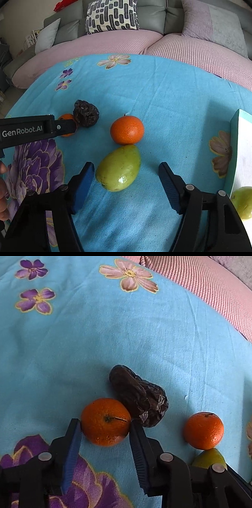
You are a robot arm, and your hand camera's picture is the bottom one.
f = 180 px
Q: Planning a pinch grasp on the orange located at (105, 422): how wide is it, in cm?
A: 3.4
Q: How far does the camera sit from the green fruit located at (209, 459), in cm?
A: 12.1
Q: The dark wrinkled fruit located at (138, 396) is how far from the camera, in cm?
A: 12.7
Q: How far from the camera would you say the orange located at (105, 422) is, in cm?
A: 10.9
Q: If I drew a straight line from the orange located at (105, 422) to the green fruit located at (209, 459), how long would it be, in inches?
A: 4.0
